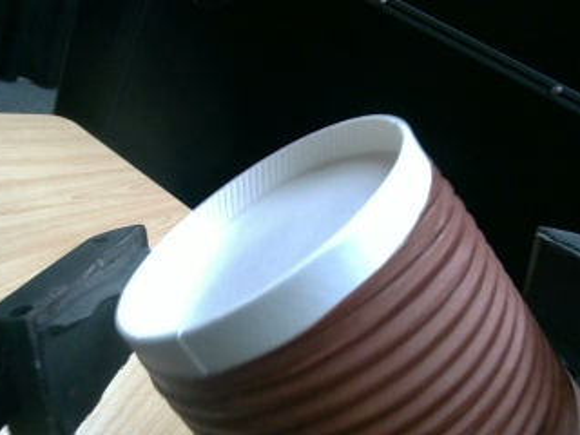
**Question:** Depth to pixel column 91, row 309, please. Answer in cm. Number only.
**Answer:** 7.0

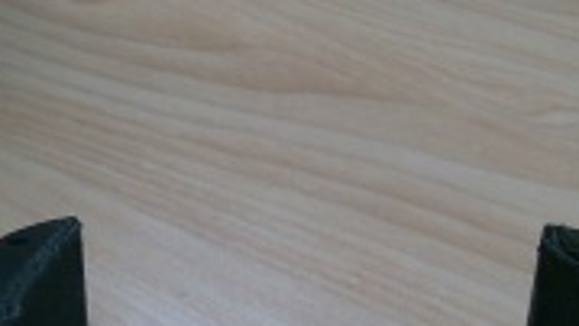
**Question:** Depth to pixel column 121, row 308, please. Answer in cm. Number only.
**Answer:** 15.9

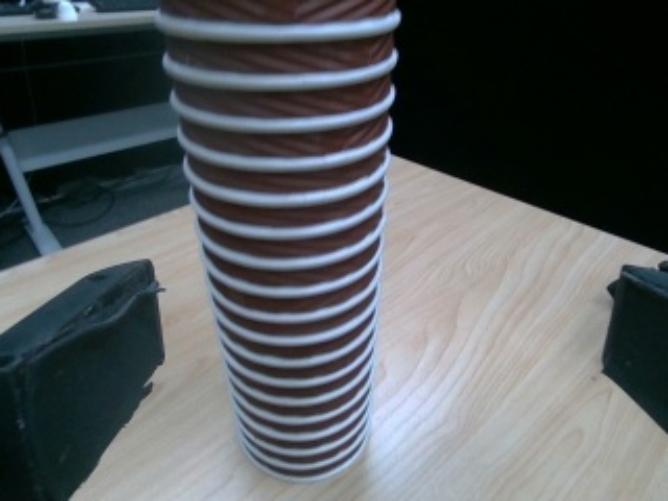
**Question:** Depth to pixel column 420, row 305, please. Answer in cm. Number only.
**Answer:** 40.2

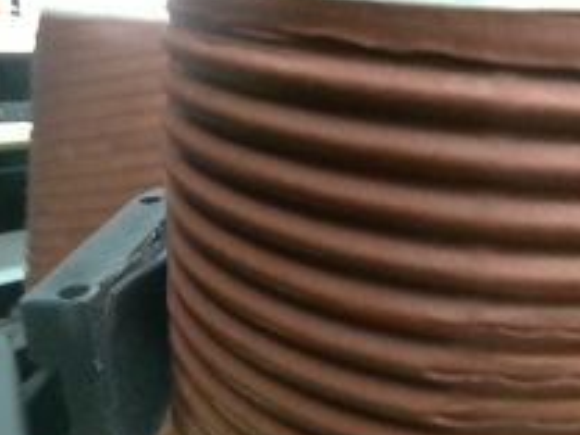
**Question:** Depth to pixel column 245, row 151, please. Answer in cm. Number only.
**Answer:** 5.4

